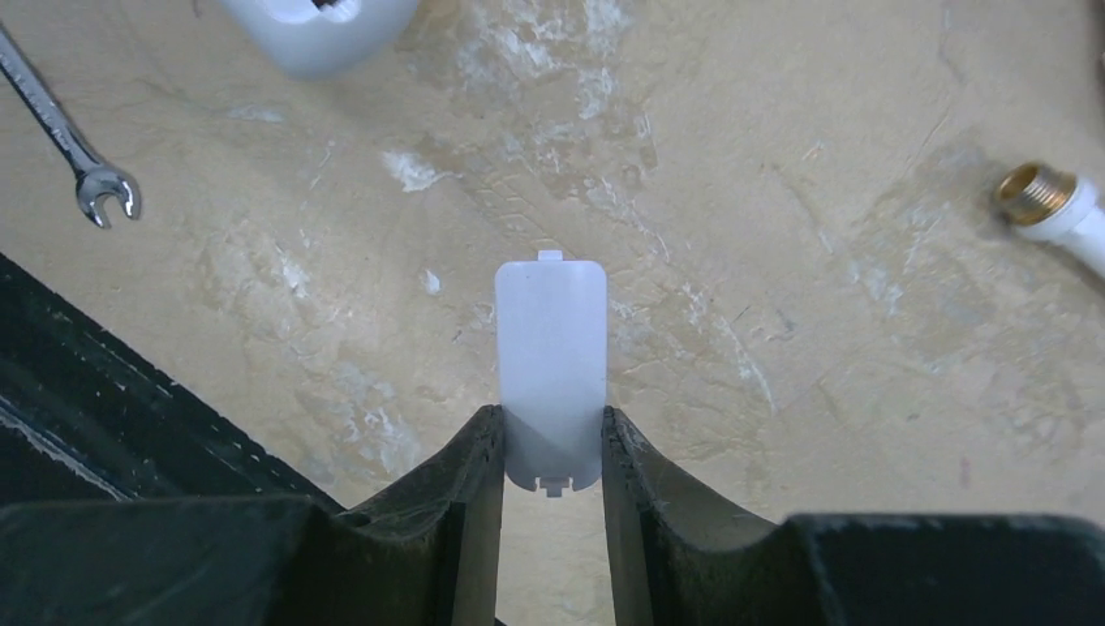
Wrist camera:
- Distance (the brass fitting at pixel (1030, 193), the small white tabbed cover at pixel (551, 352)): 8 inches
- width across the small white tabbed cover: 1 inch
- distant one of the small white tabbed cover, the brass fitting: The brass fitting
